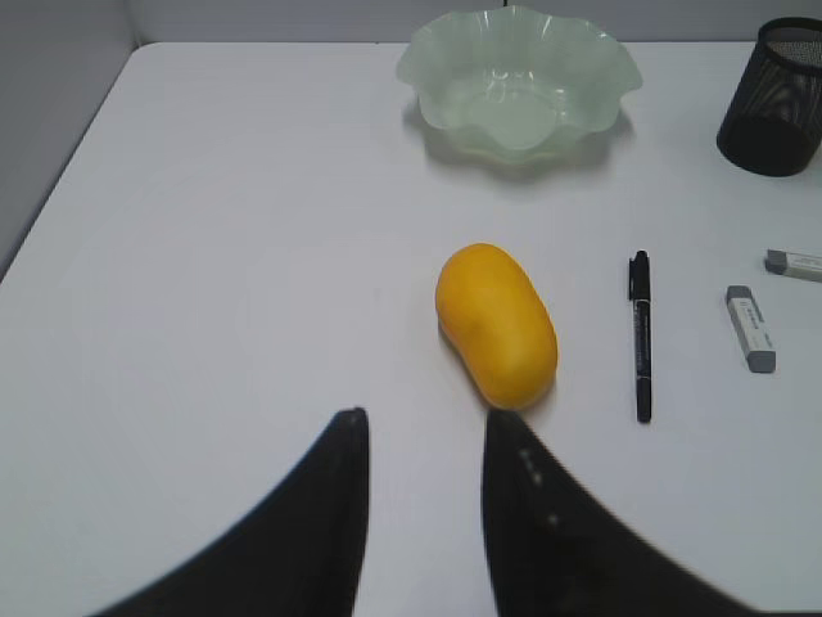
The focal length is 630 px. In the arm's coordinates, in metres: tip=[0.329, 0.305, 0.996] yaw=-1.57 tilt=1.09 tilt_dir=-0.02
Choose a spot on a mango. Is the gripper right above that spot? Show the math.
Mango: pixel (492, 314)
Spot straight below the gripper: below the picture
Offset right in the picture ≈ 0.050 m
Offset up in the picture ≈ 0.184 m
Picture right, in the arm's axes = (cos(yaw), sin(yaw)) = (cos(-1.57), sin(-1.57)) = (0.001, -1.000)
Picture up, in the arm's axes = (-sin(yaw), cos(yaw)) = (1.000, 0.001)
Move = offset right · picture right + offset up · picture up = 0.050 · (0.001, -1.000) + 0.184 · (1.000, 0.001) = (0.184, -0.050) m
Goal = tip + move = (0.329, 0.305) + (0.184, -0.050) = (0.513, 0.255) m
Distance to move = √(0.184² + (-0.050)²) = 0.191 m
Lined up (within 0.02 m)? 0.191 ≥ 0.02, so no
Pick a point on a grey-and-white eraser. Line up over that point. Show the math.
Grey-and-white eraser: pixel (746, 315)
Spot straight below the gripper: below the picture
Offset right in the picture ≈ 0.231 m
Offset up in the picture ≈ 0.219 m
Picture right, in the arm's axes = (cos(yaw), sin(yaw)) = (cos(-1.57), sin(-1.57)) = (0.001, -1.000)
Picture up, in the arm's axes = (-sin(yaw), cos(yaw)) = (1.000, 0.001)
Move = offset right · picture right + offset up · picture up = 0.231 · (0.001, -1.000) + 0.219 · (1.000, 0.001) = (0.219, -0.231) m
Goal = tip + move = (0.329, 0.305) + (0.219, -0.231) = (0.548, 0.074) m
Distance to move = √(0.219² + (-0.231)²) = 0.318 m
Already lined up (within 0.02 m)? 0.318 ≥ 0.02, so no
